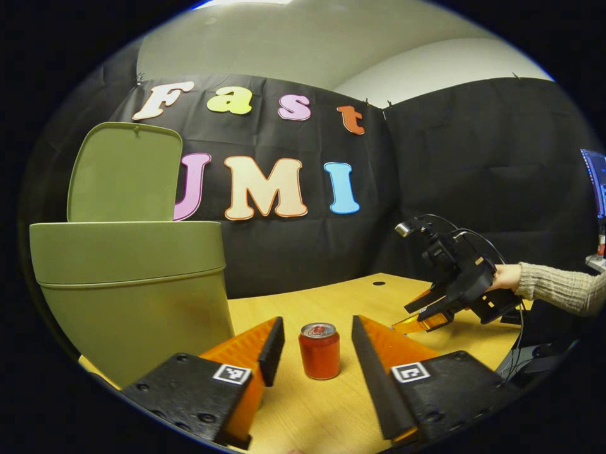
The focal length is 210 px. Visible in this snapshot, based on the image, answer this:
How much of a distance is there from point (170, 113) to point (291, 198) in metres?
0.729

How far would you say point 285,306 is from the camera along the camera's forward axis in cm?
58.2

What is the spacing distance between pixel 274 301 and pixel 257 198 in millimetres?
434

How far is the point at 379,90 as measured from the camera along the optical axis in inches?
45.45

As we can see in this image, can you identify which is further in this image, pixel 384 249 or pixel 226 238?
pixel 384 249

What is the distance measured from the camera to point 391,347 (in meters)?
0.081

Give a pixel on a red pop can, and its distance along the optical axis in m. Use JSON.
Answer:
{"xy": [319, 350], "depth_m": 0.199}

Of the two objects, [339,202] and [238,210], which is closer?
[238,210]

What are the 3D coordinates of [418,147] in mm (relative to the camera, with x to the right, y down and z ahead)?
(591, -472, 835)

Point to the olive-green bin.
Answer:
[135, 296]

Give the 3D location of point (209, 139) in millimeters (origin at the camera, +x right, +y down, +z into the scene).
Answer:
(-383, -397, 673)

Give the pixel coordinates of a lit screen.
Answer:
[601, 183]

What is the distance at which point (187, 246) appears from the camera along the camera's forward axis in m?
0.128

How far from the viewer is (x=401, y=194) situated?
95.2cm

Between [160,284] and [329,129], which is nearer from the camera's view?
[160,284]

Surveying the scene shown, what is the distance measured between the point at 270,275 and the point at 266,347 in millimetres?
677

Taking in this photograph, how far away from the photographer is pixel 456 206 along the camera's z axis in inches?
28.72

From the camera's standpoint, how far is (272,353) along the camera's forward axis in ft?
0.306

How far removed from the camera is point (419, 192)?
0.872m

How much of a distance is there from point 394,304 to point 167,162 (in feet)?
2.158
